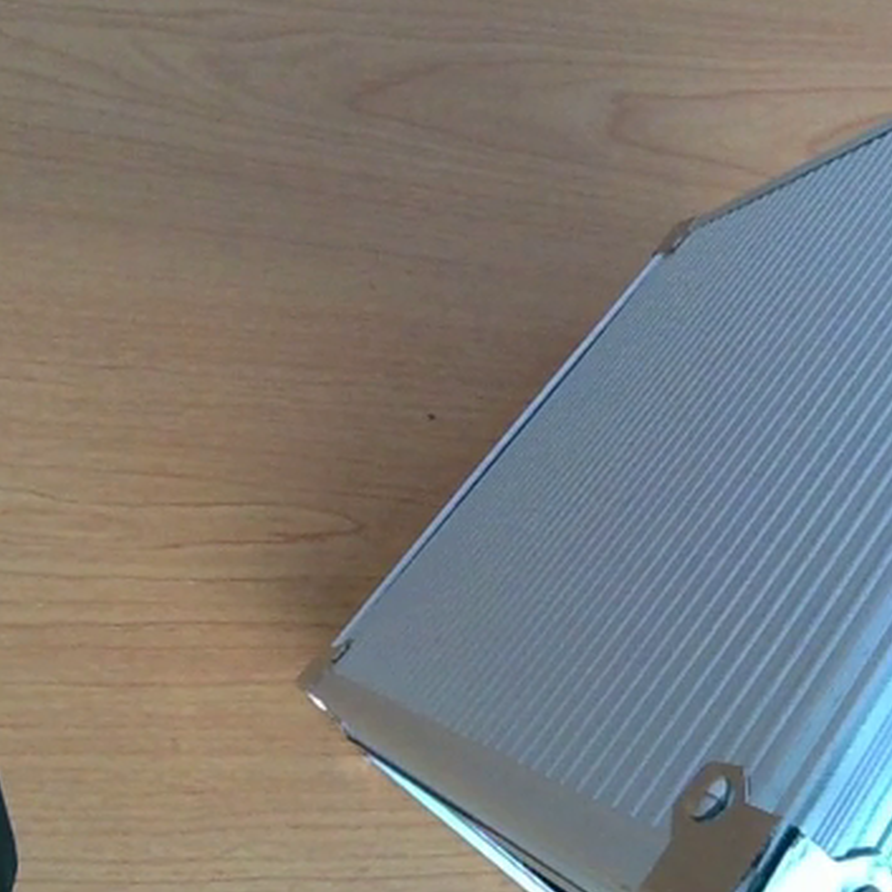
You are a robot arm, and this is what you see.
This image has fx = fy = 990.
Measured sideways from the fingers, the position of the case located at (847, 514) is 5.4 centimeters right.
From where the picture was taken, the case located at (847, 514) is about 13.8 centimeters away.
